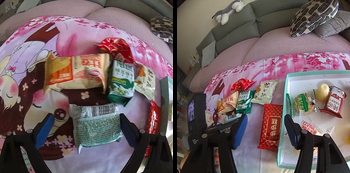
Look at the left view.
Order the pink cartoon blanket seen at (19,66) and the green-and-white snack packet seen at (96,126) by distance to the camera: which is closest?
(1) the green-and-white snack packet
(2) the pink cartoon blanket
1

Does pixel (75,56) appear deeper in the image than pixel (149,107)?
(1) No
(2) Yes
1

What depth does the camera see pixel (126,97) at?
(1) 11.0 centimetres
(2) 3.3 centimetres
(3) 6.0 centimetres
1

From the camera, how far is pixel (84,158)?
(1) 9.0 centimetres
(2) 18.3 centimetres
1

Can you tell how far pixel (43,102) is from the camera?
(1) 6.7 centimetres
(2) 3.8 centimetres
(3) 2.2 centimetres
(4) 11.6 centimetres
4

